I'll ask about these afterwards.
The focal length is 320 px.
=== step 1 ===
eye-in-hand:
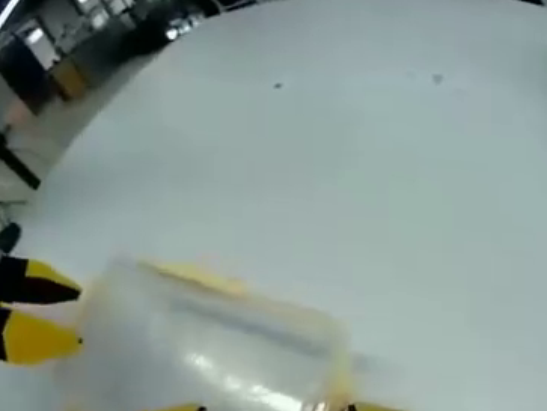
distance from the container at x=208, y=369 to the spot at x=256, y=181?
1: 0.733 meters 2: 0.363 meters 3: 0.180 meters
3
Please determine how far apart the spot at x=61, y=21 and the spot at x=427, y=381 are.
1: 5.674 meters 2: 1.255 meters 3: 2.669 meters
1
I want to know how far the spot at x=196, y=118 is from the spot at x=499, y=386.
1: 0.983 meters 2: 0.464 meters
2
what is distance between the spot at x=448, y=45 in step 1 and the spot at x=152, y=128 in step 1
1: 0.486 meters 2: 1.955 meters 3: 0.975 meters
1
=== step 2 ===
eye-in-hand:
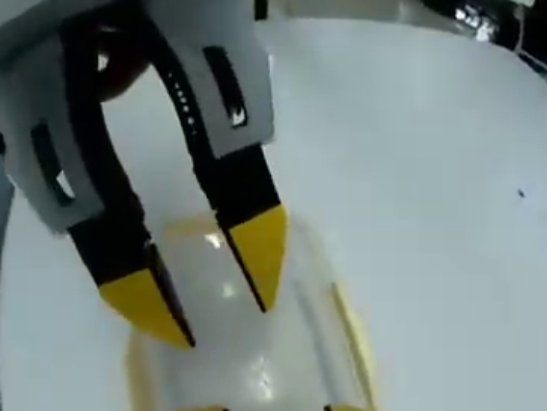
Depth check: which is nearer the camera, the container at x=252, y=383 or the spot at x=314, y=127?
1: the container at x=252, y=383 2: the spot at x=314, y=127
1
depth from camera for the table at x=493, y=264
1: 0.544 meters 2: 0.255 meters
2
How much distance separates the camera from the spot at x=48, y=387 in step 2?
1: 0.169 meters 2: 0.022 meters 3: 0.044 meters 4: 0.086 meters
1
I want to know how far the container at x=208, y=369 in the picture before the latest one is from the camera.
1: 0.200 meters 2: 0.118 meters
1
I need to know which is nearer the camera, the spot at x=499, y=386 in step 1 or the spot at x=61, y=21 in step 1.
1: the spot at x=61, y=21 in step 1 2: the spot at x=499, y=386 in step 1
2
